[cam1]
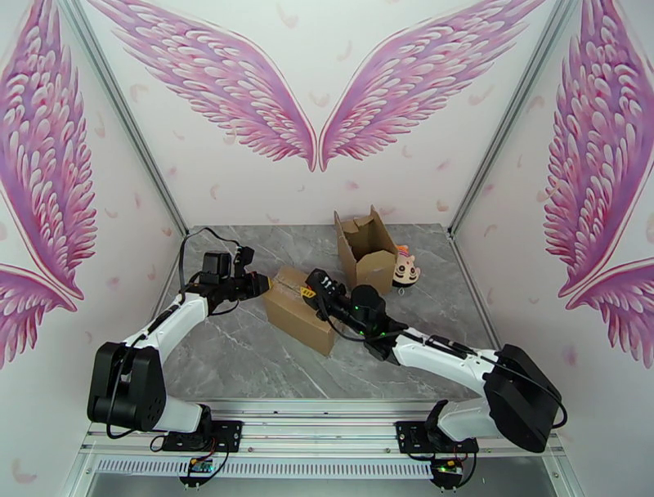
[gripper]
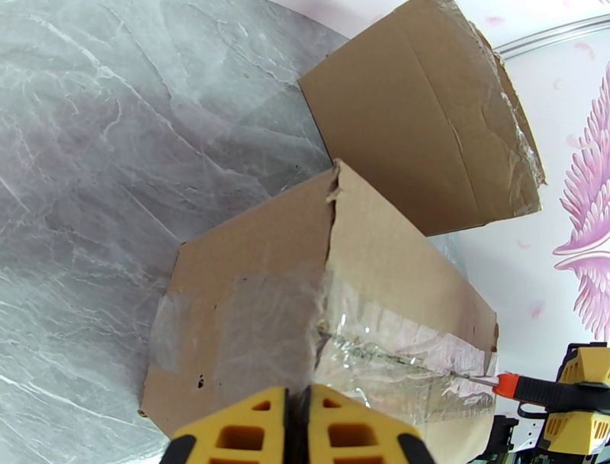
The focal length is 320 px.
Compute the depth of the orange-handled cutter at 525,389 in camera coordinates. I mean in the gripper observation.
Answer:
Approx. 125 millimetres.
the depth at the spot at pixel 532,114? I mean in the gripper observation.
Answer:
Approx. 563 millimetres.
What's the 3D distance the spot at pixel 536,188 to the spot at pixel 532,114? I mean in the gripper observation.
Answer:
Approx. 563 millimetres.
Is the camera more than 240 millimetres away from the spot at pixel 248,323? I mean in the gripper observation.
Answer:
Nope.
